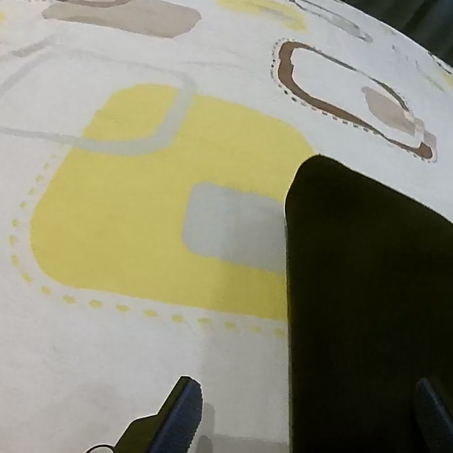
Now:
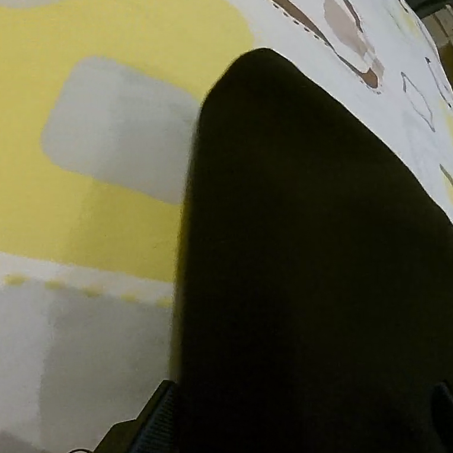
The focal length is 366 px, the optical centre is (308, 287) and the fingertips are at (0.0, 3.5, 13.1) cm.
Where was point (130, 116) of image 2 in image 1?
[237, 220]
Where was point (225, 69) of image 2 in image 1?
[294, 177]
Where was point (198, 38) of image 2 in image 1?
[270, 158]
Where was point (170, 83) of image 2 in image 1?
[260, 194]
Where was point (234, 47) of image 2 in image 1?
[298, 159]
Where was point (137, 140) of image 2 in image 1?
[246, 235]
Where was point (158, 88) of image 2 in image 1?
[252, 198]
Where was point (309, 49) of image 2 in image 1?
[361, 142]
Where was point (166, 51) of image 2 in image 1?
[250, 173]
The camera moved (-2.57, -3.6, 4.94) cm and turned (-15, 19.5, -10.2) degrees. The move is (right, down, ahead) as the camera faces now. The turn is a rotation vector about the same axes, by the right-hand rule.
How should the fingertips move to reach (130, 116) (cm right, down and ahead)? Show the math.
In image 1: (237, 220)
Lens distortion: too large to triangulate
Estimated depth ≈ 11.2 cm
Right of the camera ≈ -6.6 cm
Down from the camera ≈ -6.3 cm
From the fingertips = (right, down, depth) - fingertips = (-6.6, -6.3, 11.2) - (0.0, 3.5, 13.1) = (-6.6, -9.8, -1.9) cm
If I closed now, would that point be between the fingertips? no
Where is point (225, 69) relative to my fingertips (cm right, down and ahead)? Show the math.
In image 1: (294, 177)
Lens distortion: too large to triangulate
Estimated depth ≈ 16.0 cm
Right of the camera ≈ -4.3 cm
Down from the camera ≈ -11.2 cm
From the fingertips = (right, down, depth) - fingertips = (-4.3, -11.2, 16.0) - (0.0, 3.5, 13.1) = (-4.3, -14.7, 2.9) cm
If I closed now, would that point be between the fingertips? no
